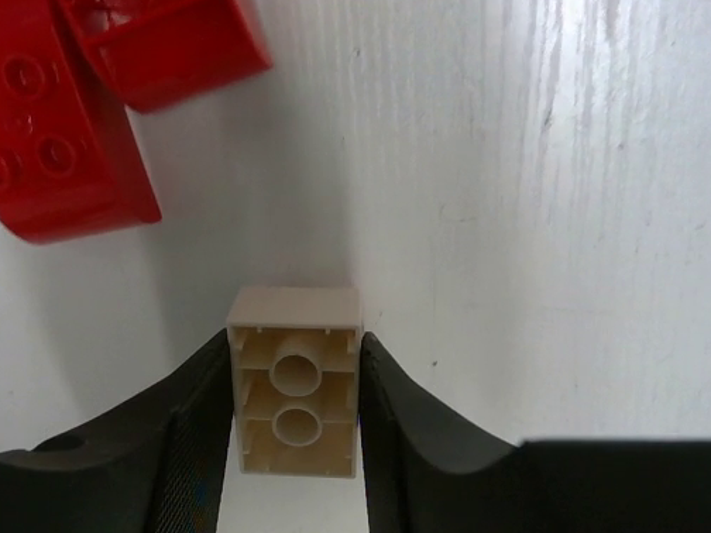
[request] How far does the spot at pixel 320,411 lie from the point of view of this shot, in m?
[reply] 0.138 m
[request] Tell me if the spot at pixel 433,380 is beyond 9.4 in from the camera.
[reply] no
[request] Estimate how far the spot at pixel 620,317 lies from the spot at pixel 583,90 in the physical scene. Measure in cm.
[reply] 6.1 cm
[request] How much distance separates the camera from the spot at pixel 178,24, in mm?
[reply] 105 mm
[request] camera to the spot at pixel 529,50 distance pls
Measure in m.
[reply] 0.125 m
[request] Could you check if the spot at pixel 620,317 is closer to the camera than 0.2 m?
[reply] yes
